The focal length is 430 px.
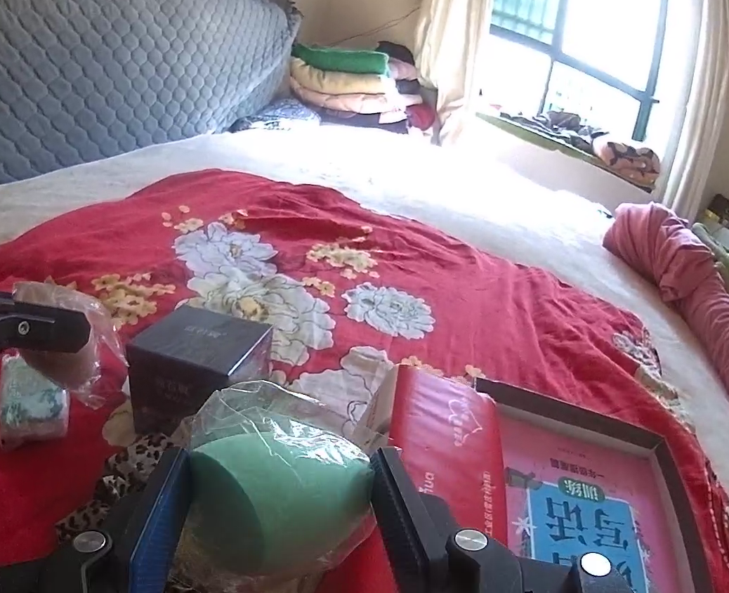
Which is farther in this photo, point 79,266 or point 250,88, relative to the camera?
point 250,88

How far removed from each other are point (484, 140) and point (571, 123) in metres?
0.972

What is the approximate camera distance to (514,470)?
11.81 inches

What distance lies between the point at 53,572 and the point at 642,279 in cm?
120.4

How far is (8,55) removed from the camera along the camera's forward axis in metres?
0.493

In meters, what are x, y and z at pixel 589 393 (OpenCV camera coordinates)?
(0.254, 0.098, 0.427)

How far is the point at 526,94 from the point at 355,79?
6.745 ft

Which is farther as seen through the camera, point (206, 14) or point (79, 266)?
point (206, 14)

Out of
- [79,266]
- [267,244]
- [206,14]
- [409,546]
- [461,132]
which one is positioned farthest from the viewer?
[461,132]

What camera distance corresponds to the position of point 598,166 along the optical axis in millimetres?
2628

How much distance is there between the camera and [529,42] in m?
2.959

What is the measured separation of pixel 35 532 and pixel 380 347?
0.317m

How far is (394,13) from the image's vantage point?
2.408 meters

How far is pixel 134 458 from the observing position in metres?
0.197

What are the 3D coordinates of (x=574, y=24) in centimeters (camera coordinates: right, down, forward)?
(186.0, -227.6, 279.9)

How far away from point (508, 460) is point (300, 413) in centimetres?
24.5

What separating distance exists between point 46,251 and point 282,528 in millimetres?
465

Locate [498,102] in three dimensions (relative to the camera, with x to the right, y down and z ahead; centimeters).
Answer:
(109.9, -151.3, 306.0)

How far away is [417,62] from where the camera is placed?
96.46 inches

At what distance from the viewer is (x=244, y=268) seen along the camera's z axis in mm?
494

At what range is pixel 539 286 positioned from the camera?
2.070 ft

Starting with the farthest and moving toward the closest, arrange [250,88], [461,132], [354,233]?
[461,132], [250,88], [354,233]

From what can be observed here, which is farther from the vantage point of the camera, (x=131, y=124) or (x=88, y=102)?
(x=131, y=124)
